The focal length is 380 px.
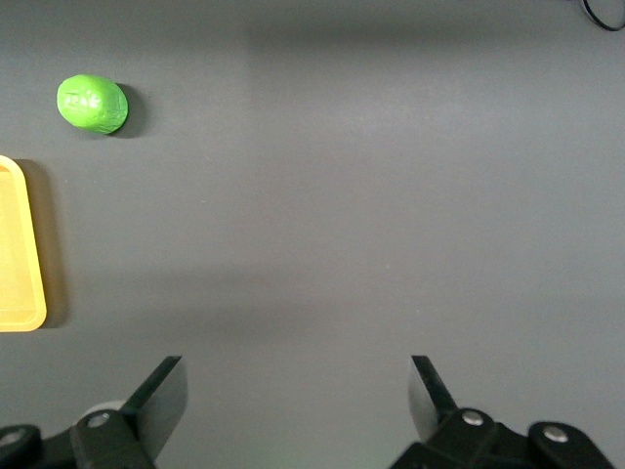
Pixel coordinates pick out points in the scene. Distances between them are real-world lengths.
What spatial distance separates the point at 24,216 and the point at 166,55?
0.309m

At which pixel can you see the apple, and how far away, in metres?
(93, 103), 0.475 metres

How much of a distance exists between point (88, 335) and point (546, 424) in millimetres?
664

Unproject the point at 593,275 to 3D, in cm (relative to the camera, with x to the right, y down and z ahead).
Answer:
(42.2, 5.9, 56.7)

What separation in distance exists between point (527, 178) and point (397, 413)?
1.374 ft

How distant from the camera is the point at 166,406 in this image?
0.133m

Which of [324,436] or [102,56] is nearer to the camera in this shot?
[102,56]

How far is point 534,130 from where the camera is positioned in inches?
20.85

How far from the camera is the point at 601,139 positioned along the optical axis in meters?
0.530

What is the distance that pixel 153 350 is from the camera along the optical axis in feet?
1.974

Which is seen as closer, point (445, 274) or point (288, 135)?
point (288, 135)

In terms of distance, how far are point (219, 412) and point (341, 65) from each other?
0.570 m

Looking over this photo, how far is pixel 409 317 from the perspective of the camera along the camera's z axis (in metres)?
0.585

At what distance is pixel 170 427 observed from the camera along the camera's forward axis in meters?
0.137

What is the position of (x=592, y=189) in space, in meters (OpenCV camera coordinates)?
(0.403, -0.068, 0.544)

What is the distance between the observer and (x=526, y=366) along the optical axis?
598 millimetres

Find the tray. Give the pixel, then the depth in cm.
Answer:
(19, 253), 57.3 cm

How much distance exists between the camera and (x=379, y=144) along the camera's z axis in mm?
536

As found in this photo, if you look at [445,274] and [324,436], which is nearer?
[445,274]
